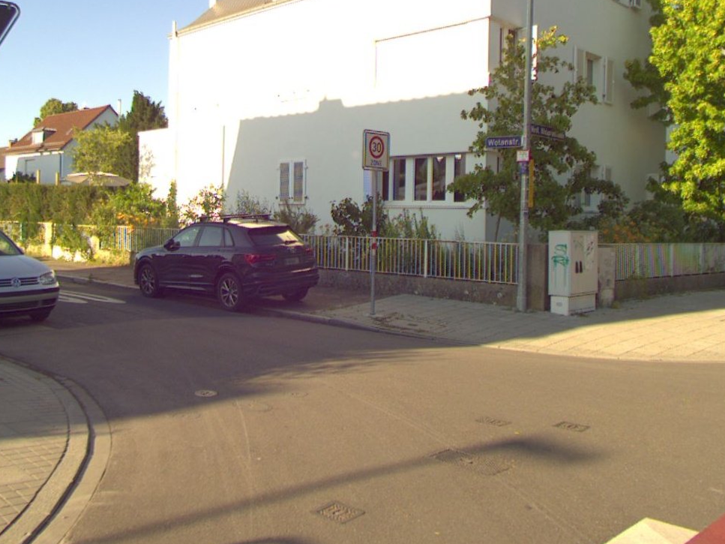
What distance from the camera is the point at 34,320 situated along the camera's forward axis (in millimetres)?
10498

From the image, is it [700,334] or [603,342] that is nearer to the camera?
[603,342]

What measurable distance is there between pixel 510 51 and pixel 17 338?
13429 mm

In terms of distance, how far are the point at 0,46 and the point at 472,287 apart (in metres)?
9.90

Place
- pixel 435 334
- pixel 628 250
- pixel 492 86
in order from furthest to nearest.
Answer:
pixel 628 250, pixel 492 86, pixel 435 334

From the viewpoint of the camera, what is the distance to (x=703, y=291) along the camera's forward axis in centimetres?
1796

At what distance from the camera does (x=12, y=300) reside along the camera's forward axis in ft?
31.1

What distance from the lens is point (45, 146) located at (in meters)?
69.0

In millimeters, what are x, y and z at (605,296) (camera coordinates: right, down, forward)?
(4285, 393, 14487)

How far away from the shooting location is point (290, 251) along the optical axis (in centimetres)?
1335

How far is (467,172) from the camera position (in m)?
15.1

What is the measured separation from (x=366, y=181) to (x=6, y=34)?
1281 centimetres

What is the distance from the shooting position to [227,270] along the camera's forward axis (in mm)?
13761

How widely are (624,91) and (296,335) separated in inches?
623

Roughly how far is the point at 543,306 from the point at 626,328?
1676mm

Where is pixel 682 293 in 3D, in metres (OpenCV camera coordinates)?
(6.66, 0.37, 17.32)

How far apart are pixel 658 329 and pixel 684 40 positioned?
13.0 metres

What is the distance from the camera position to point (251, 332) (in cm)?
1028

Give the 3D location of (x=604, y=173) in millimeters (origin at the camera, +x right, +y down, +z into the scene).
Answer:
(6508, -2650, 21730)

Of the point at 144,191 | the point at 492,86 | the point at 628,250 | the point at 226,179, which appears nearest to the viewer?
the point at 492,86

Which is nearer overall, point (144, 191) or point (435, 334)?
point (435, 334)

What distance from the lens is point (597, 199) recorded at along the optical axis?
21861mm

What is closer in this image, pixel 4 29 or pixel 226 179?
pixel 4 29
